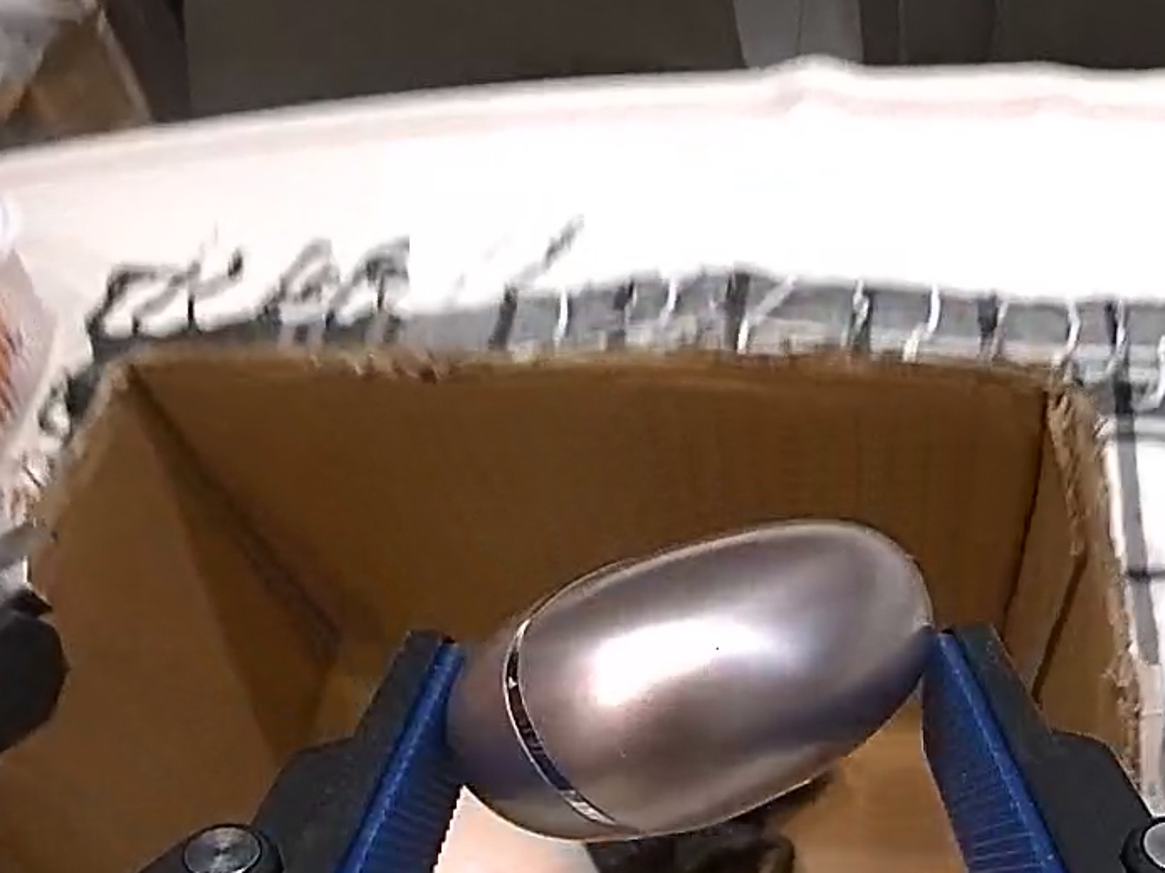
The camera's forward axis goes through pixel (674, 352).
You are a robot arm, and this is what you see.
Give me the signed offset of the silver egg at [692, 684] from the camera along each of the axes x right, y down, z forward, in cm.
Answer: [0.0, 2.8, 9.3]
